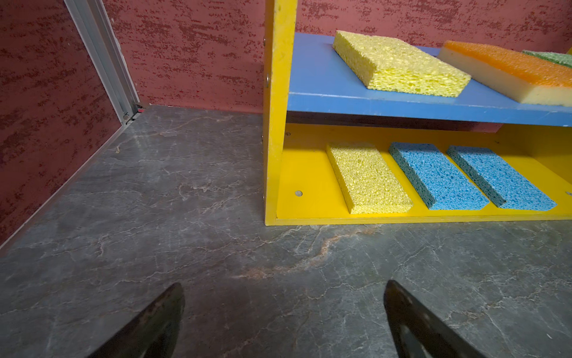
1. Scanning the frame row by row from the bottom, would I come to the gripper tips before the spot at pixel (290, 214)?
Yes.
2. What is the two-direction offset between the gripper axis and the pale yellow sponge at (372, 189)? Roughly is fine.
It's 11 cm right and 4 cm down in the gripper's frame.
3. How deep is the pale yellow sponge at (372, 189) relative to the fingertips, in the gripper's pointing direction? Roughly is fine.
Roughly 15 cm ahead of the tips.
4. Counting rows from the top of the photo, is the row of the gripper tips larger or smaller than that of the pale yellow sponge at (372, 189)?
The row number is larger for the gripper tips.
